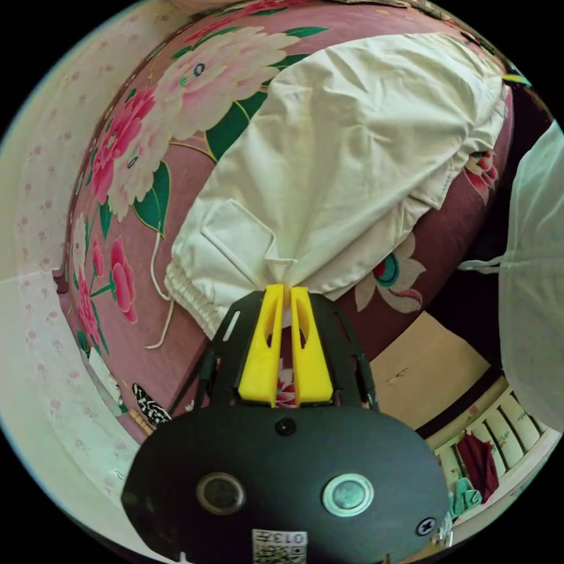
> Estimate the camera's range to the point at (x=127, y=315). Use cm.
43.1
> Does the point at (x=183, y=369) or the point at (x=301, y=197) sit farther from the camera?
point at (x=183, y=369)
> For this image, determine the depth of the point at (x=412, y=363). Use cm.
101.7
> Give me the range from the camera to the point at (x=360, y=284). Use cm.
20.8
